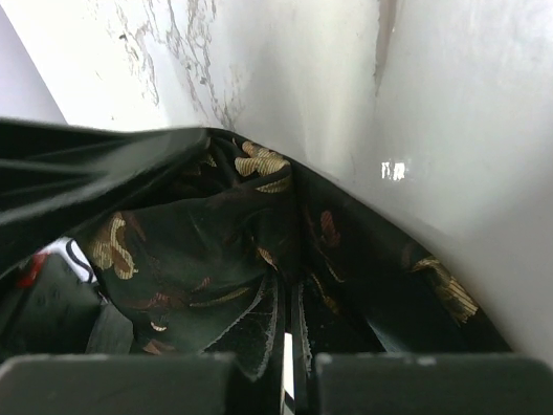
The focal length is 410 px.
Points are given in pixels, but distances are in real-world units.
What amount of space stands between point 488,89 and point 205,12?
0.087 meters

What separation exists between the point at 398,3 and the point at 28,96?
26.81 inches

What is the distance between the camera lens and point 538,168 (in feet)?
0.196

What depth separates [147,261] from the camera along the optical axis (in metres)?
0.125

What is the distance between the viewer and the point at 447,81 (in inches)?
2.58

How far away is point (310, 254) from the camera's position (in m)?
0.127

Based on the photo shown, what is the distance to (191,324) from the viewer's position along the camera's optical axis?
0.140 metres

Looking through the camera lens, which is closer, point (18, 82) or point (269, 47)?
point (269, 47)

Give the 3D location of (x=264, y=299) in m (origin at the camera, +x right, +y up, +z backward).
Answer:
(-0.003, -0.025, -0.112)

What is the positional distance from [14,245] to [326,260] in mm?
85

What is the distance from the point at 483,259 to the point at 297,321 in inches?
1.72

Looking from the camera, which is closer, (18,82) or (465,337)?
(465,337)

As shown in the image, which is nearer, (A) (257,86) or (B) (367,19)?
(B) (367,19)

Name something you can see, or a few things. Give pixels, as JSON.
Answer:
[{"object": "tie", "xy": [195, 254]}]

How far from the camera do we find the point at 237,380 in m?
0.038

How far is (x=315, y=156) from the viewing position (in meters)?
0.110

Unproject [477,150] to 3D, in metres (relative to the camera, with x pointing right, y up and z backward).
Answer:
(0.034, 0.010, -0.067)

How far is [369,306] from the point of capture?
0.359 feet
